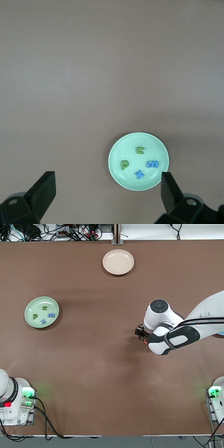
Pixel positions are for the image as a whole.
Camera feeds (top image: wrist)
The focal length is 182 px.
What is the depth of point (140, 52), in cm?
58.6
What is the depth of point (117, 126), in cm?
60.8
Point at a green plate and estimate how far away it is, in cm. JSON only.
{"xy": [120, 149], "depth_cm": 60.7}
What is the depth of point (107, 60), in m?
0.586
